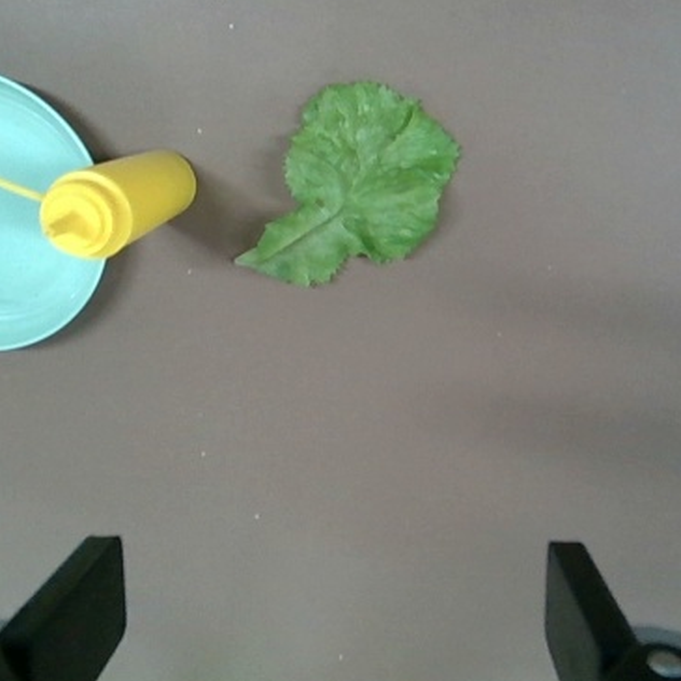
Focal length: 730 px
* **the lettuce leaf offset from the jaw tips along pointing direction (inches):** 13.7
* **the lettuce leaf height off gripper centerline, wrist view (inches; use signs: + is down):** -4.4
